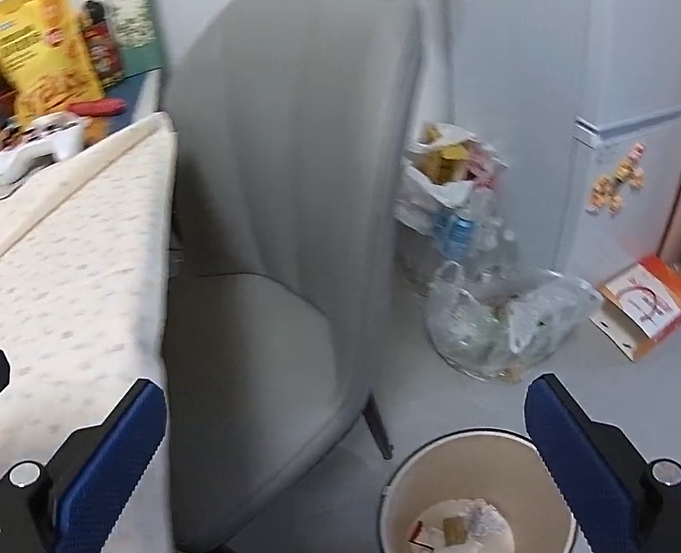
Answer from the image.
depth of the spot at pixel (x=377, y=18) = 42.2 centimeters
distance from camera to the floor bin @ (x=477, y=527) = 64.4 centimeters
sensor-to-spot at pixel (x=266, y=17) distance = 57.2 centimeters
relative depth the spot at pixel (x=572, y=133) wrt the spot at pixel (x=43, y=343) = 48.9 centimeters
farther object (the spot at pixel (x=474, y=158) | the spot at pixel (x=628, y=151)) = the spot at pixel (x=474, y=158)
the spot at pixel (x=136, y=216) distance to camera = 43.1 centimeters
